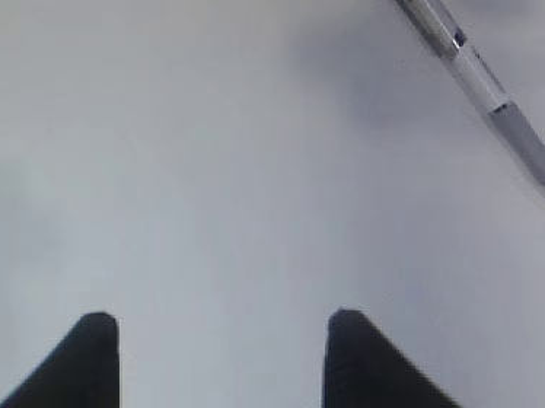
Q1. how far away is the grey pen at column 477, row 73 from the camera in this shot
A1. The grey pen at column 477, row 73 is at a depth of 33.4 centimeters.

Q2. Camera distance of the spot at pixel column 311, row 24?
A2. The camera is separated from the spot at pixel column 311, row 24 by 34.3 centimeters.

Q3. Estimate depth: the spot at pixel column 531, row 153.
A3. The photo places the spot at pixel column 531, row 153 at a depth of 33.1 centimeters.

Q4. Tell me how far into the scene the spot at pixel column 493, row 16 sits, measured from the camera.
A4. The spot at pixel column 493, row 16 has a depth from the camera of 34.4 centimeters.

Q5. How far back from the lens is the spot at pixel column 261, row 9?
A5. The spot at pixel column 261, row 9 has a depth from the camera of 34.3 centimeters.

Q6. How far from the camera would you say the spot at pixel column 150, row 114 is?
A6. Seen from the camera, the spot at pixel column 150, row 114 lies at a depth of 33.8 centimeters.

